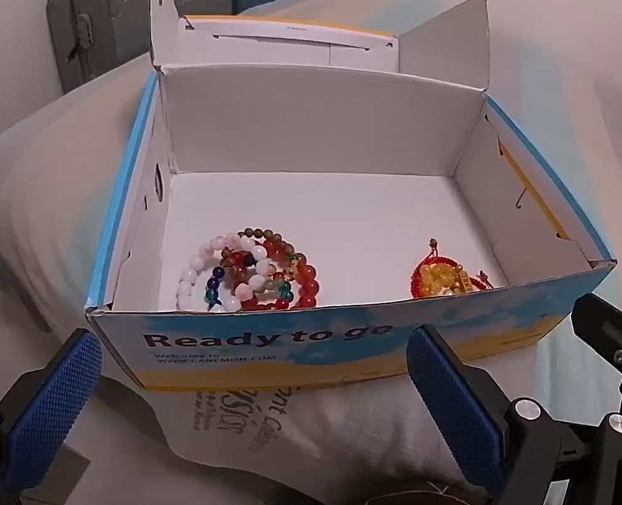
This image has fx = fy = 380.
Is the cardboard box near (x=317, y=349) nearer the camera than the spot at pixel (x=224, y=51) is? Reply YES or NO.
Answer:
YES
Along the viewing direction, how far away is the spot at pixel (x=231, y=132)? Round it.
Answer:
13 inches
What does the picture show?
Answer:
An open cardboard box holding beaded bracelets on the left and a red and gold piece on the right sits on a pale fabric surface, with two blue-padded gripper fingers in front.
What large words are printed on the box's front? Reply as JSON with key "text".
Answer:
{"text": "Ready to go"}
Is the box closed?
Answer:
No, it's open.
